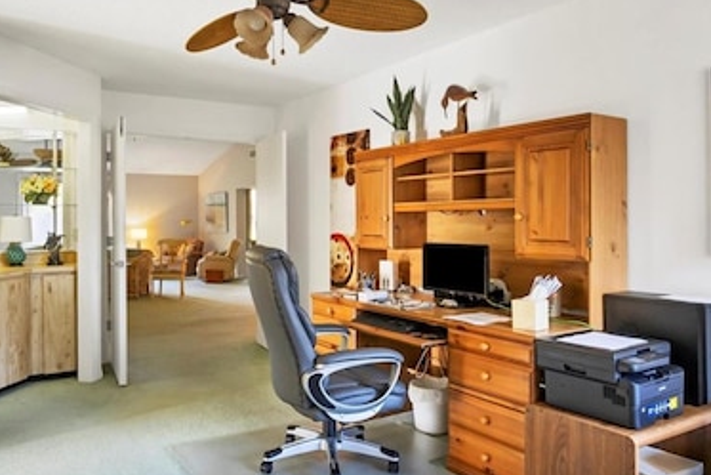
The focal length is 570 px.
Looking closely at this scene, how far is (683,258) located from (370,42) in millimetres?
2214

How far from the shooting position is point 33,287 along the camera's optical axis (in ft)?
14.1

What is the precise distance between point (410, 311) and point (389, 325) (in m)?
0.16

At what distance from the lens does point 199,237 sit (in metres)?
12.7

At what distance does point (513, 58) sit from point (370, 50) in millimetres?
987

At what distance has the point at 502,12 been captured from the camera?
3428 millimetres

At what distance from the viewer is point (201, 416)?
12.3 ft

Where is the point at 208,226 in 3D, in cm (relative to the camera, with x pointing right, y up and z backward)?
(-337, 27, -1253)

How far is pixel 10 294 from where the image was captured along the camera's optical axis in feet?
13.4

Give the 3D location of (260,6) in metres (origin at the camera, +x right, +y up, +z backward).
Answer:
(-0.37, 0.90, -2.14)

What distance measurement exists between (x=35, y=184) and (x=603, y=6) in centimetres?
450

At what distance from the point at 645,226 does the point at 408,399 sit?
163cm

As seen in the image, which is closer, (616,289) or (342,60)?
(616,289)

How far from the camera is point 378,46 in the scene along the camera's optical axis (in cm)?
397

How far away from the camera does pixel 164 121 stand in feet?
17.4

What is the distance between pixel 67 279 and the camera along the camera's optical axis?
4.48 metres

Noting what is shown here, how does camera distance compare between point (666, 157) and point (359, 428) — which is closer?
point (666, 157)

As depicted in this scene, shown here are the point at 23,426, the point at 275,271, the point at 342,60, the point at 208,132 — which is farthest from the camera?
the point at 208,132

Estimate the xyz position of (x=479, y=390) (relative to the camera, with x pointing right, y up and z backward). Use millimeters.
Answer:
(594, -756, -2996)

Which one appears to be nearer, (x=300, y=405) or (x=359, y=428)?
(x=300, y=405)

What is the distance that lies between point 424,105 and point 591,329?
196cm

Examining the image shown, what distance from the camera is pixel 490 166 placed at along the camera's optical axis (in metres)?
3.72

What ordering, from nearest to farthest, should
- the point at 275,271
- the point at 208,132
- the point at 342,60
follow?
the point at 275,271
the point at 342,60
the point at 208,132
